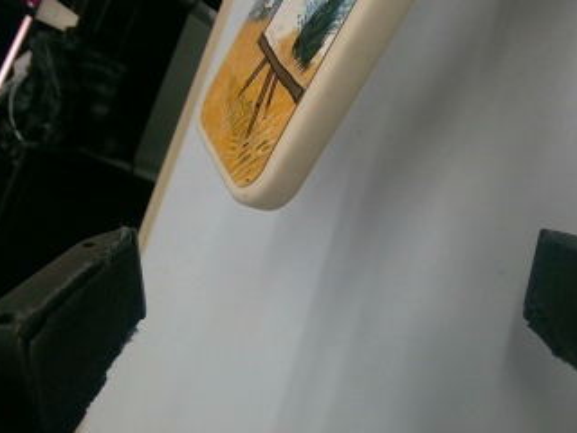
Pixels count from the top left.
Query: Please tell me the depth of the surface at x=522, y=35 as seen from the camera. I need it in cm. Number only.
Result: 15.3
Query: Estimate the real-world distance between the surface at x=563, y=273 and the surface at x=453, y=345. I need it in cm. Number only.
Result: 7.6
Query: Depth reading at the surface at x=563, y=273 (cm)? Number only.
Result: 7.0
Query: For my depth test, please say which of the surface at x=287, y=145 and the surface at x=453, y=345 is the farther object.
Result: surface at x=453, y=345
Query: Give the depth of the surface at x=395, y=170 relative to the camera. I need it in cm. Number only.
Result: 18.1
